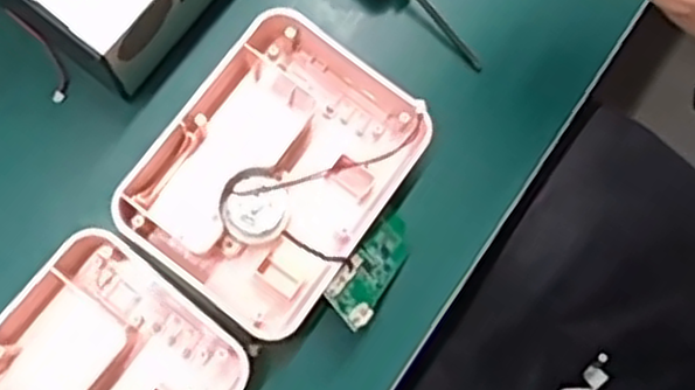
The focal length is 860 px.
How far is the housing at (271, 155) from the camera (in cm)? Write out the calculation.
Edges: (361, 60), (182, 283)
Physical span ~ 13.5 cm
Span in the image = sqrt((361 - 182)**2 + (283 - 60)**2) = 286 px
Distance = focal length * physical span / span in the image = 860 * 13.5 / 286 = 40.6 cm
